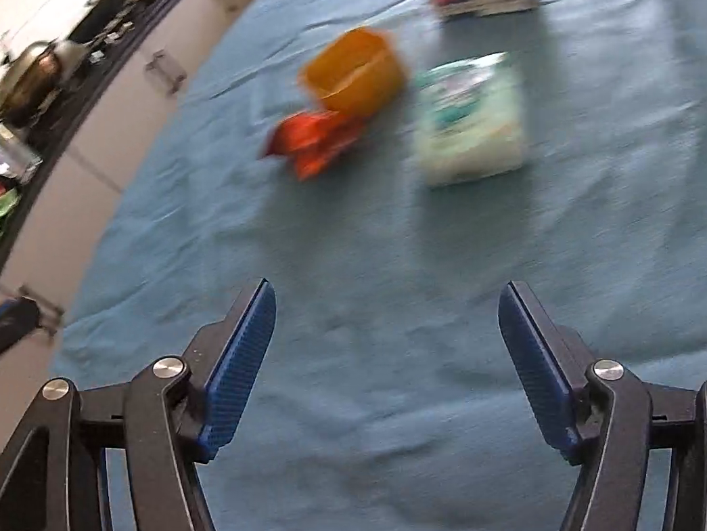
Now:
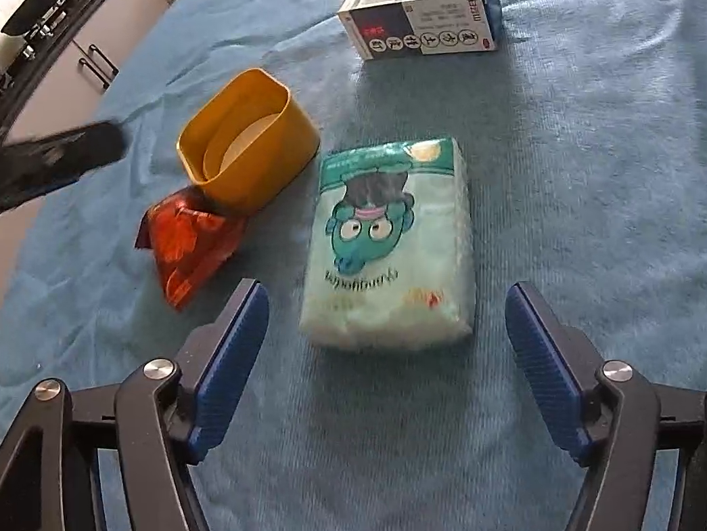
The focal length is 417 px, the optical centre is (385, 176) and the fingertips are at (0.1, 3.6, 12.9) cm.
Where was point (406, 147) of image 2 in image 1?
[478, 59]
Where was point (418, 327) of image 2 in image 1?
[495, 151]
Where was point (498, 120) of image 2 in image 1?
[538, 48]
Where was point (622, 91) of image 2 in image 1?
[621, 25]
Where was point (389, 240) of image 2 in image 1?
[471, 105]
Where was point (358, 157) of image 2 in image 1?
[445, 68]
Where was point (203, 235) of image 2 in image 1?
[331, 129]
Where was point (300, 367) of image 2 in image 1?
[409, 203]
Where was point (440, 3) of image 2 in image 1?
out of view
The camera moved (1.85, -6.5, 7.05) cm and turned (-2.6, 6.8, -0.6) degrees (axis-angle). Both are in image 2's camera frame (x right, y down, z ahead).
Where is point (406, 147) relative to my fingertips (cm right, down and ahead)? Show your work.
Match in image 1: (478, 59)
Lens distortion: too large to triangulate
Depth ~ 15.6 cm
Right of the camera = (x - centre x) * depth / focal length = (406 - 385) * 15.6 / 417 = 0.8 cm
Down from the camera = (y - centre y) * depth / focal length = (147 - 176) * 15.6 / 417 = -1.1 cm
Offset = (right, down, depth) - fingertips = (0.8, -1.1, 15.6) - (0.1, 3.6, 12.9) = (0.7, -4.7, 2.7) cm
Between the fingers? no
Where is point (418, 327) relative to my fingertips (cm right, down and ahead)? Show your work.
Match in image 1: (495, 151)
Lens distortion: small
Without the rotation = (495, 151) rotated by (2.6, -6.8, 0.6) degrees = (444, 134)
Parallax in y = 134 - 327 = -193 px
Pixels from centre = 134 - 176 = -42 px
Depth = (focal length * move down - pixels from centre * move ahead) / parallax = (417 * (-6.5) - (-42) * 7.05) / (-193) = (-2710.5 - (-296.1)) / (-193) = -2414.4 / (-193) = 12.5 cm
Right of the camera ~ 1.0 cm
Down from the camera ~ 4.7 cm
Offset = (right, down, depth) - fingertips = (1.0, 4.7, 12.5) - (0.1, 3.6, 12.9) = (0.9, 1.1, -0.4) cm
Between the fingers? yes
